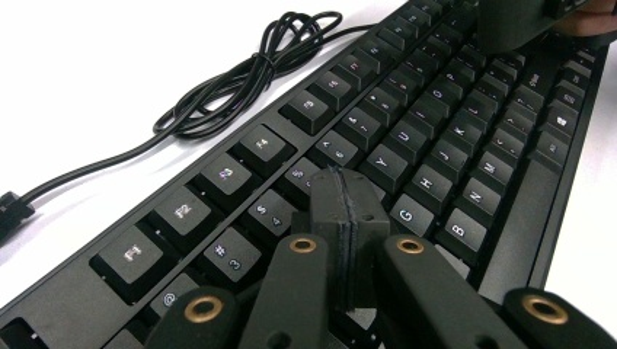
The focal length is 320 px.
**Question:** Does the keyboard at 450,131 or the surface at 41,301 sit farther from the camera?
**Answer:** The more distant is the keyboard at 450,131.

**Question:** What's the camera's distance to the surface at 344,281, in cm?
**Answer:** 7 cm.

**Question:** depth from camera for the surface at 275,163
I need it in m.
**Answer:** The surface at 275,163 sits about 0.12 m away.

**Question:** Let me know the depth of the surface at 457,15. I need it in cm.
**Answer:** The depth is 20 cm.

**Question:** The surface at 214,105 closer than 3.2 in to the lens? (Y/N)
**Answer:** N

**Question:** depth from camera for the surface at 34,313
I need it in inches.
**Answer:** It's roughly 3 in from the lens.

